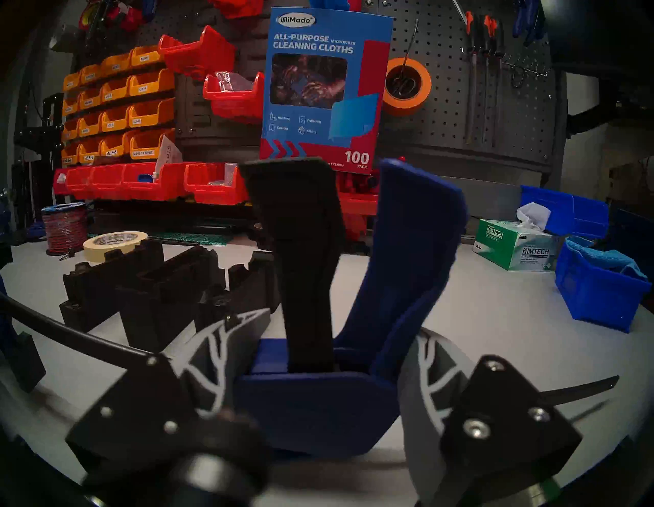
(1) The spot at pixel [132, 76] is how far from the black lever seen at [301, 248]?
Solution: Somewhere around 29.1in.
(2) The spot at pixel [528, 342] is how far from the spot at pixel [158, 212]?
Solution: Somewhere around 34.8in.
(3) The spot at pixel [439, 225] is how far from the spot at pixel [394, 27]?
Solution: Somewhere around 24.9in.
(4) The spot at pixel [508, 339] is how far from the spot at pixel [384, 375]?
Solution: Somewhere around 8.9in.
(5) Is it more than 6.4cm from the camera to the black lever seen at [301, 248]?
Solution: yes
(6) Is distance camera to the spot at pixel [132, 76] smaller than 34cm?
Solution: no
